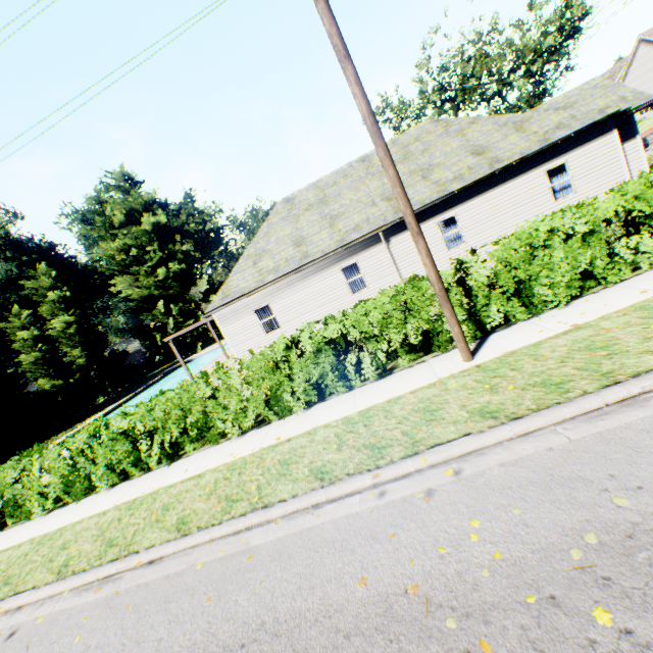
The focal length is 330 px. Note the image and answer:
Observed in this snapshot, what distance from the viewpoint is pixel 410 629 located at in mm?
2723

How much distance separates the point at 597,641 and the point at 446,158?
59.1ft

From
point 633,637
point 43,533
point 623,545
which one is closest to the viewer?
point 633,637

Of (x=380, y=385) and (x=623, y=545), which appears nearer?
(x=623, y=545)

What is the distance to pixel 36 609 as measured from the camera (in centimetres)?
543

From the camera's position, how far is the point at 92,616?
4645 mm

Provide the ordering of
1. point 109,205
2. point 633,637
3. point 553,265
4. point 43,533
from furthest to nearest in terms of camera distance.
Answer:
point 109,205 → point 43,533 → point 553,265 → point 633,637

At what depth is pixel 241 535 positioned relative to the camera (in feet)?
15.9

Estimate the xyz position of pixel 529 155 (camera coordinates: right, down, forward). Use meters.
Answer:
(8.83, -7.45, 14.24)

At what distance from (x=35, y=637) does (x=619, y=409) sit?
28.1 feet

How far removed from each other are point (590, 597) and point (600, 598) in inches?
2.4

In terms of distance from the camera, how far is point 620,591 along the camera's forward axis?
2.35 m

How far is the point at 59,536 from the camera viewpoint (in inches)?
295

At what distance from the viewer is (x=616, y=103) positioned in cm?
1419

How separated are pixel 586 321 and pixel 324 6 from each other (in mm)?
6912

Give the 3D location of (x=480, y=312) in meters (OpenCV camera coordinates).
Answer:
(3.23, -0.29, 6.88)

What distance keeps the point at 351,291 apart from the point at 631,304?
12.0m

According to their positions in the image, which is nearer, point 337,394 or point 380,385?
point 380,385

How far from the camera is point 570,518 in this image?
296 centimetres

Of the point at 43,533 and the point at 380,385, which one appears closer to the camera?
the point at 380,385

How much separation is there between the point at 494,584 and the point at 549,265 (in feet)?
19.4

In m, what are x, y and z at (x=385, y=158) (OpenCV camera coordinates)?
(1.03, -2.94, 5.71)

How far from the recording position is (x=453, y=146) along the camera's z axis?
54.4ft
